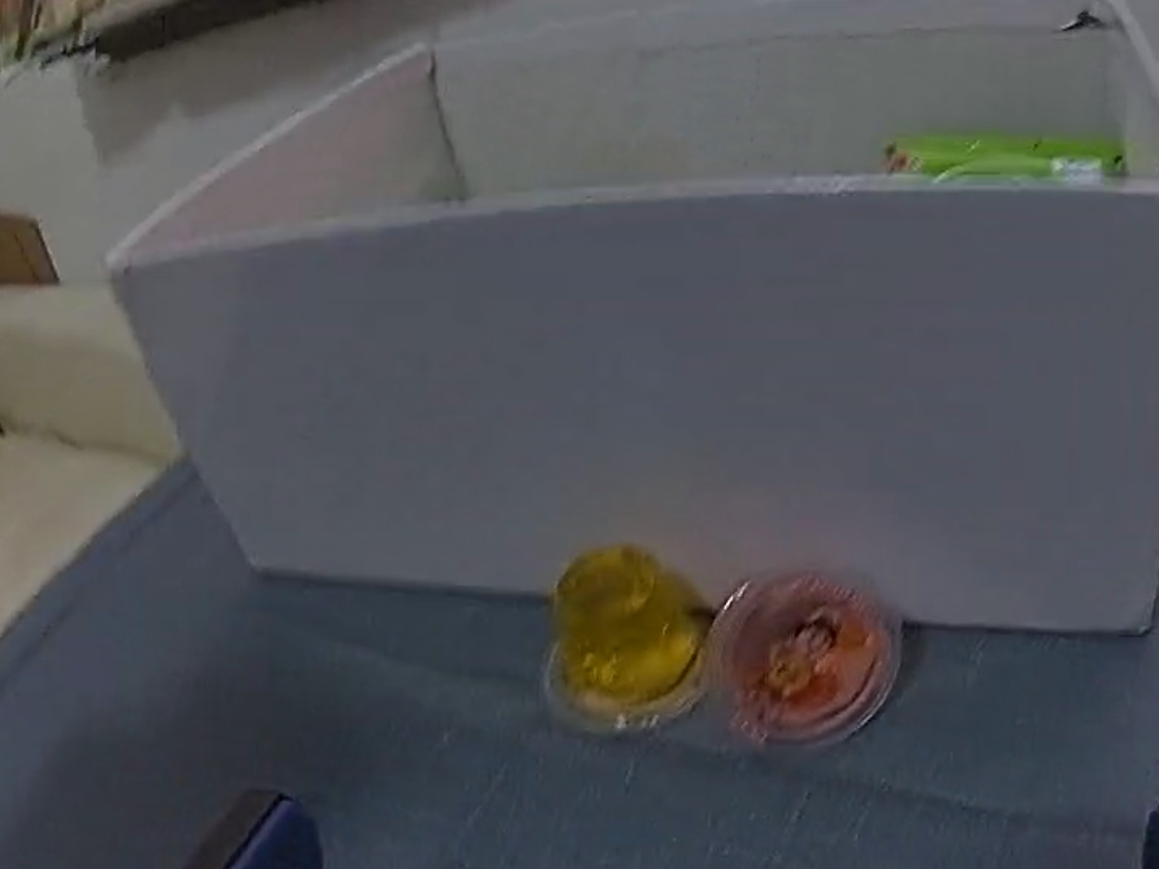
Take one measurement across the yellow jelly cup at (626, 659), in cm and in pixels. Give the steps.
Physical size ≈ 4.6 cm
Endpoints: (621, 728), (635, 547)
Size in pixels = √((635 − 621)² + (728 − 547)²) = 182 px
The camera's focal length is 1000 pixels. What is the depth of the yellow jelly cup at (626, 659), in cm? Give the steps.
Depth = focal length × physical size / size in pixels = 1000 × 4.6 / 182 = 25.3 cm
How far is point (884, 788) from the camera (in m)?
0.219
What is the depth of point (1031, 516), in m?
0.222
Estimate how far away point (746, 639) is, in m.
0.220
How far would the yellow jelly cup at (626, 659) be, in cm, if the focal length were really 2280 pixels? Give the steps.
Depth = focal length × physical size / size in pixels = 2280 × 4.6 / 182 = 57.6 cm
